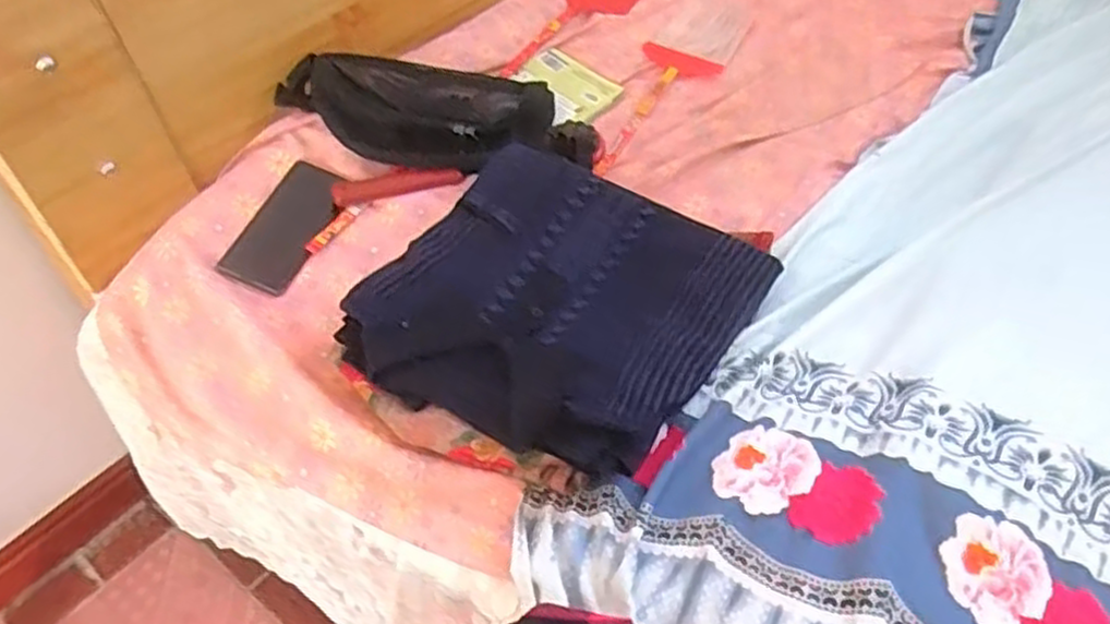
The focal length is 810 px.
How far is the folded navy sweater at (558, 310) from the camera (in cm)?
77.5
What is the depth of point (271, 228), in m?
0.866
